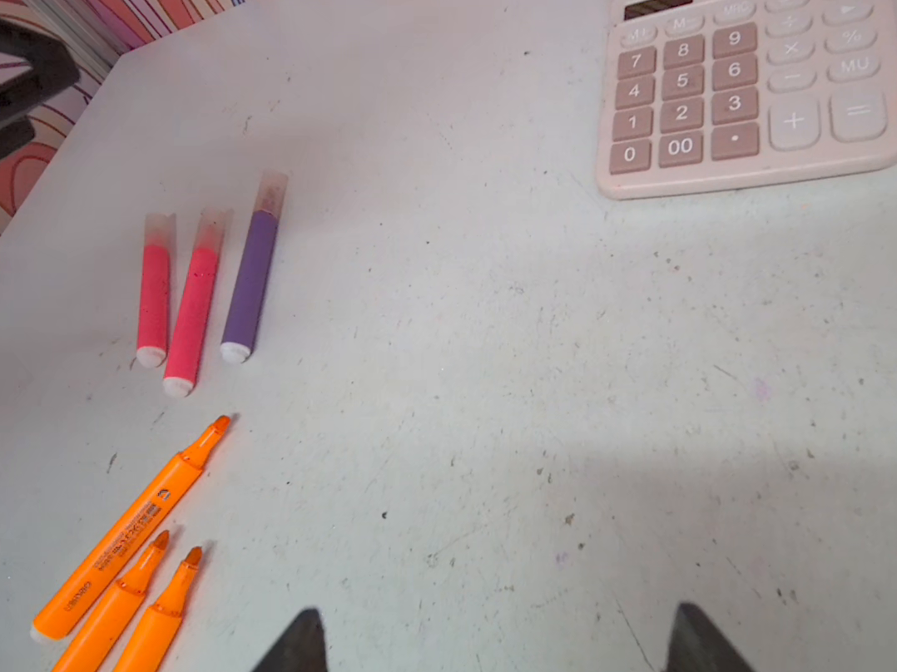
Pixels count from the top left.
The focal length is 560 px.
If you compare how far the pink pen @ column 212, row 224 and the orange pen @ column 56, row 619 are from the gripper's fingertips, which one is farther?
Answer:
pink pen
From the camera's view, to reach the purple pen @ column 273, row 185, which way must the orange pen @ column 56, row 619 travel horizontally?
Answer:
right
